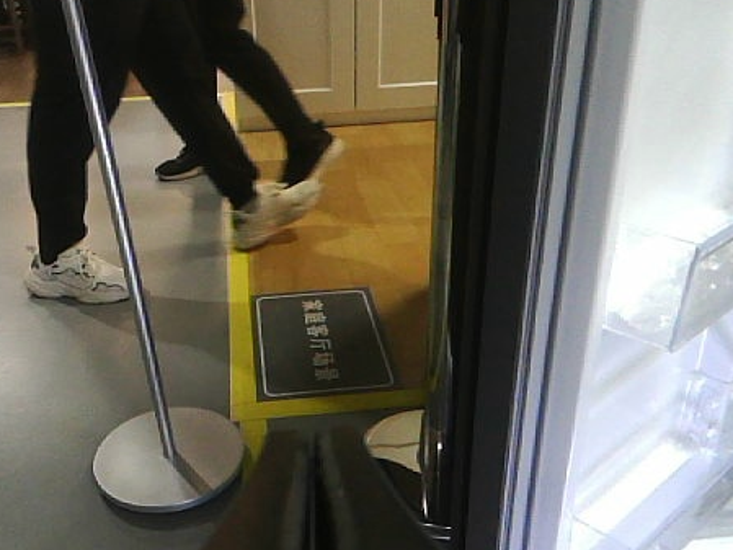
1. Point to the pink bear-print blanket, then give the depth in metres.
Not in frame
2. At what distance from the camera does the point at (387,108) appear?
3.35 meters
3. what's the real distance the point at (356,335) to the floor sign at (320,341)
0.09 meters
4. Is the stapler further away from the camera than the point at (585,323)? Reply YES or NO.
Not in view
